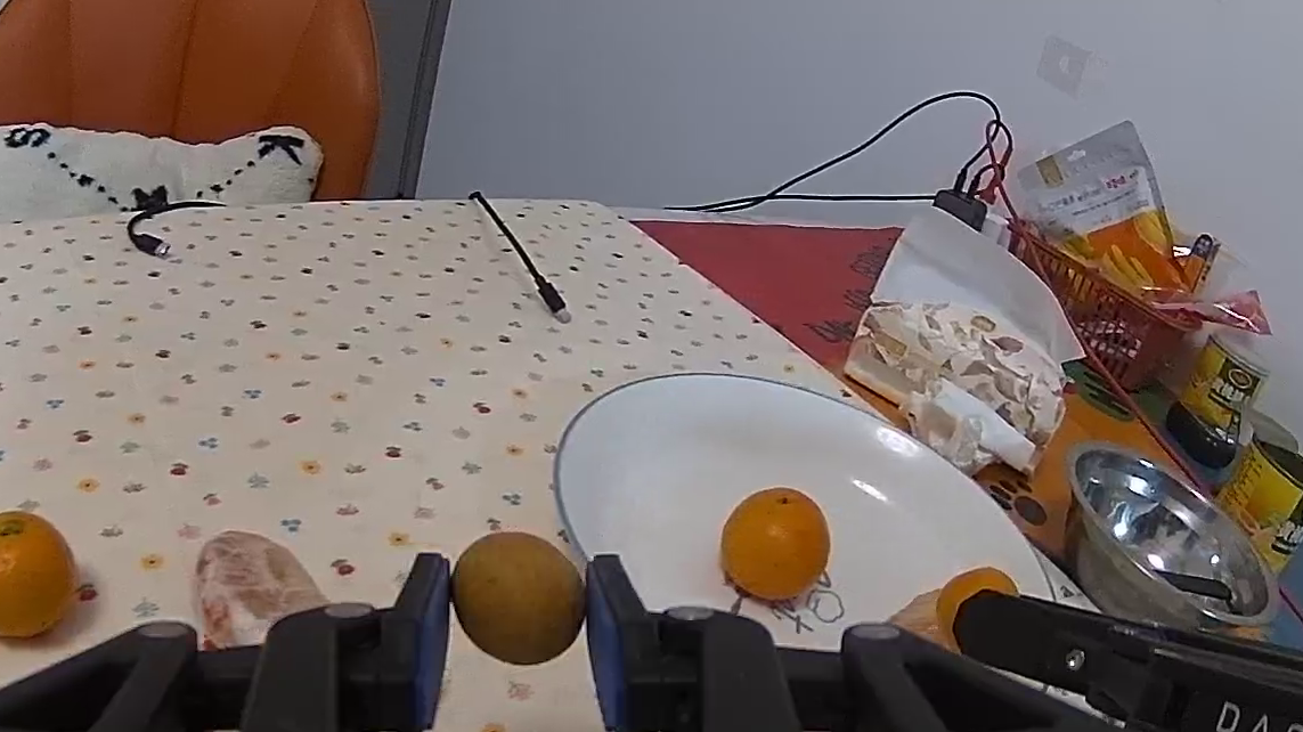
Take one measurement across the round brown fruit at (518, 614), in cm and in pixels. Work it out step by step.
True size ≈ 2.4 cm
Edges: (518, 533), (518, 665)
Size in the image = 665 − 533 = 132 px
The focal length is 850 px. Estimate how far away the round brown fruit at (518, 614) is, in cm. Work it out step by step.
Distance = focal length × true size ÷ size in the image = 850 × 2.4 ÷ 132 = 15.5 cm
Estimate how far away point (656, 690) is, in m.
0.102
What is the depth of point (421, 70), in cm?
185.1
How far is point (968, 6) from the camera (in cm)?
82.9
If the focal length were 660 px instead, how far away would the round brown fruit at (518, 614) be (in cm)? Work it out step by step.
Distance = focal length × true size ÷ size in the image = 660 × 2.4 ÷ 132 = 12.0 cm
